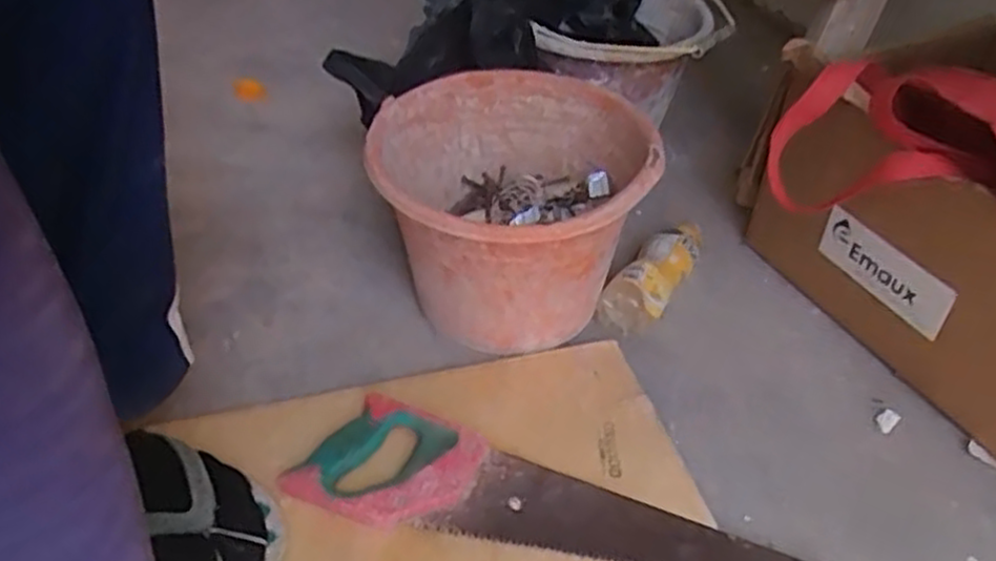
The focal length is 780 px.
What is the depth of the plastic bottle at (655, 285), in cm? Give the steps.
Endpoints: (687, 222), (615, 329)
Actual size ≈ 13.7 cm
Size in the image = √((687 - 615)² + (329 - 222)²) = 129 px
Distance from the camera = focal length · actual size / size in the image = 780 · 13.7 / 129 = 82.8 cm
